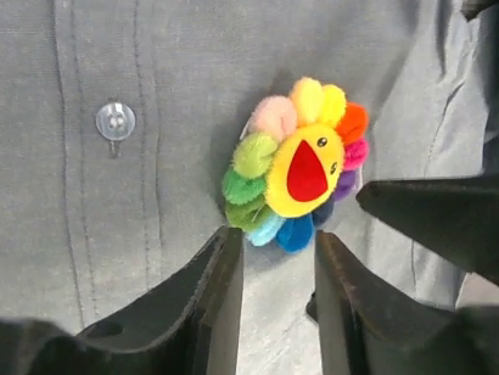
Prompt: Along the gripper's axis, how far is the rainbow flower brooch ahead of the jaws? Answer in m.
Response: 0.043 m

Prompt: what's the forward distance to the white button from the fingertips along the gripper's pointing direction
Answer in m.
Response: 0.026 m

Prompt: is the garment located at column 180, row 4 on the gripper's right side
Response: No

Prompt: Looking at the image, is the white button situated on the gripper's left or right?
Response: Left

